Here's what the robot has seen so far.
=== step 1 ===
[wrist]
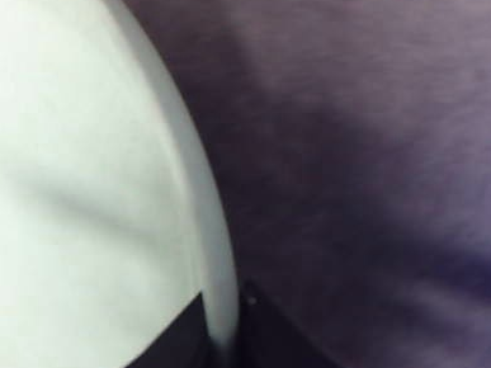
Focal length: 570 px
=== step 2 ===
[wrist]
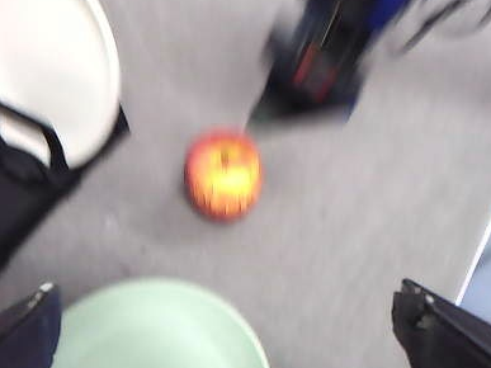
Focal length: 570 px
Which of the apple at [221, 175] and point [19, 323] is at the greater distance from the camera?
apple at [221, 175]
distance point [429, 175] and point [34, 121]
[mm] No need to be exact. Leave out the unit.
369
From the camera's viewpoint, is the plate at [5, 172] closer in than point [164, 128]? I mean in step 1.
no
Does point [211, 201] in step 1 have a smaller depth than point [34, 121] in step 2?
yes
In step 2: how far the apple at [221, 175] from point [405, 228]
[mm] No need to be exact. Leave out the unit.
171
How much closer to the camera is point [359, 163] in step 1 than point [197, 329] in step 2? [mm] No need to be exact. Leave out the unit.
322
